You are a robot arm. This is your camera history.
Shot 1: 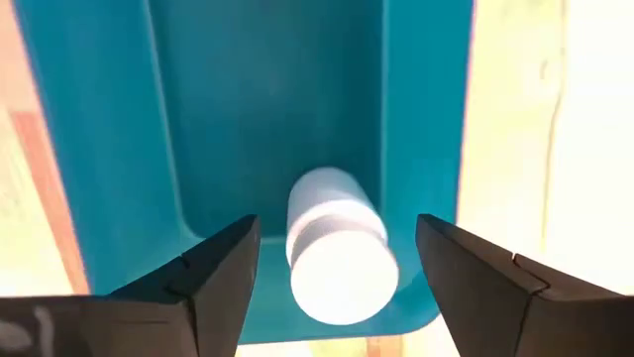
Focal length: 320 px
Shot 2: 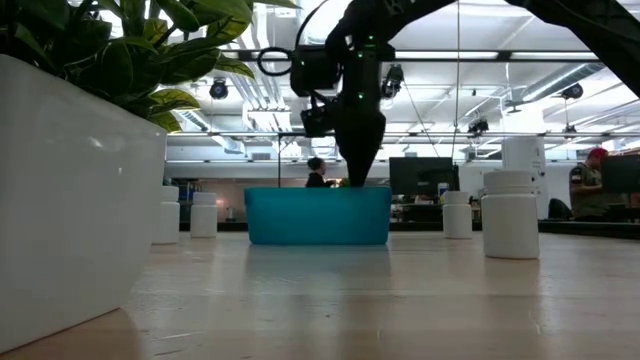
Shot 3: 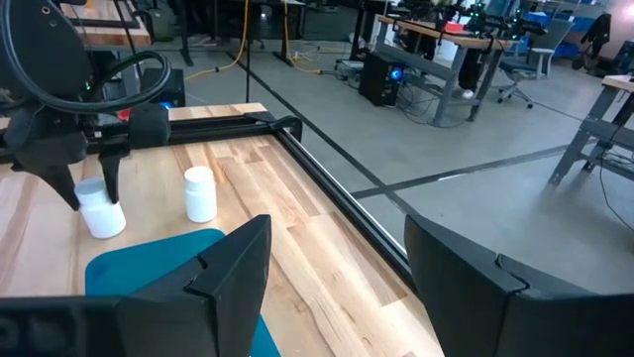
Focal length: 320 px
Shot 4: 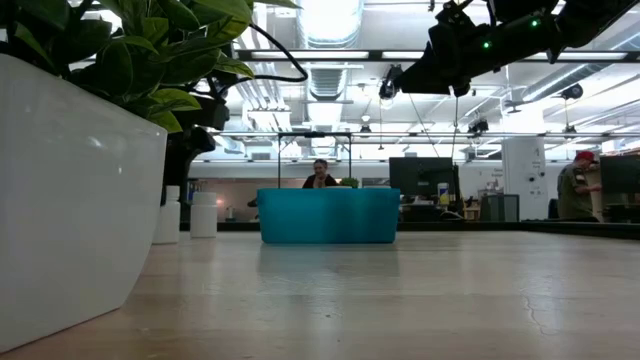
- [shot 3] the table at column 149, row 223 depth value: 0.434 m
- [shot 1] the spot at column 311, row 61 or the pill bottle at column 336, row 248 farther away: the spot at column 311, row 61
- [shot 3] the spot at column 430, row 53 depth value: 3.400 m
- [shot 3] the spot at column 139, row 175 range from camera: 0.525 m
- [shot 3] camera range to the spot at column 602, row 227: 2.159 m
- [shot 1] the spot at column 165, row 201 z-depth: 0.161 m
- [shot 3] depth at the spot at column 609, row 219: 2.253 m
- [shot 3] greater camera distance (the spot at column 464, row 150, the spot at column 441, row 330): the spot at column 464, row 150
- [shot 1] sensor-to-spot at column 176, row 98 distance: 0.156 m
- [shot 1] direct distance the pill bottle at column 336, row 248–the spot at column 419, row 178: 0.082 m
